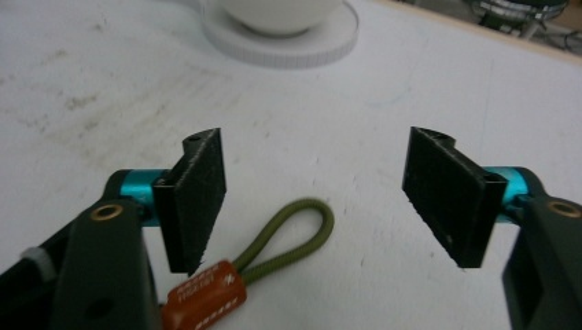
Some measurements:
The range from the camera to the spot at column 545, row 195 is 77 millimeters.
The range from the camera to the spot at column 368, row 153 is 218 millimeters.
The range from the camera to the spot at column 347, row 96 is 257 millimeters.
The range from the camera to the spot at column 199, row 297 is 137 millimeters.
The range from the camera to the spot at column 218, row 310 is 139 millimeters.
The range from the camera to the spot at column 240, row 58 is 279 millimeters.
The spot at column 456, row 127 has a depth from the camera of 243 millimeters.
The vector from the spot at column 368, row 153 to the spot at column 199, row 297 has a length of 146 millimeters.
